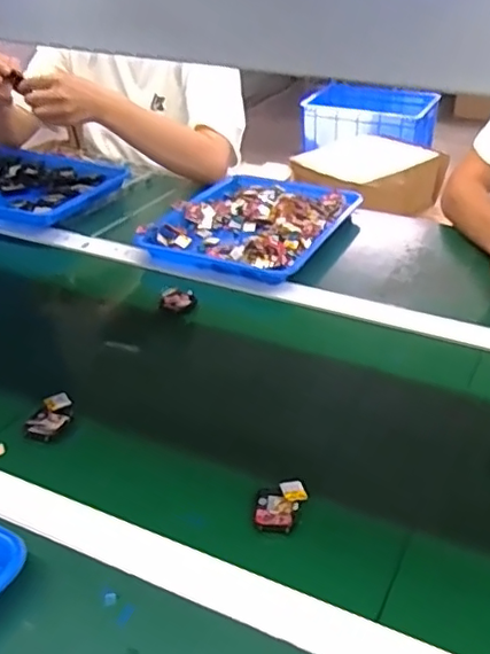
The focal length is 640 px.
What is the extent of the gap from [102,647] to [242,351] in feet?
3.253

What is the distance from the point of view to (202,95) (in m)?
1.181

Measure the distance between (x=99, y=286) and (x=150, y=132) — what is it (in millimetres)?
294

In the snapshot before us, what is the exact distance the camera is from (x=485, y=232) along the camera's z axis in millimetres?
912

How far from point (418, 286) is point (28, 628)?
0.634m

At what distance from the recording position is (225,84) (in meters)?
1.209

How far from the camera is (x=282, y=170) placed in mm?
2700

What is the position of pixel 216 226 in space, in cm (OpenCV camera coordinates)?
(-4.0, -14.4, 99.1)

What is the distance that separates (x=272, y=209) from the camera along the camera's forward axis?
1.011 m

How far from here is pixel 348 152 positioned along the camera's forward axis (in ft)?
8.523

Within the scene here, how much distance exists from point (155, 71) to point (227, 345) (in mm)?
545

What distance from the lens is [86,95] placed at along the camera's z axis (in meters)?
1.002

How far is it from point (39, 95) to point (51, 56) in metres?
0.306

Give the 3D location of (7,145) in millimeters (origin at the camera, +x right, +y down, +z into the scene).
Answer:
(-421, -316, 1231)

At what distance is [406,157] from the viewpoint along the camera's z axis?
8.336 feet

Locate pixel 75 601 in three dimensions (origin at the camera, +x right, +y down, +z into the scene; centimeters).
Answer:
(-12.7, 20.7, 46.8)

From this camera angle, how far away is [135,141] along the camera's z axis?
42.19 inches
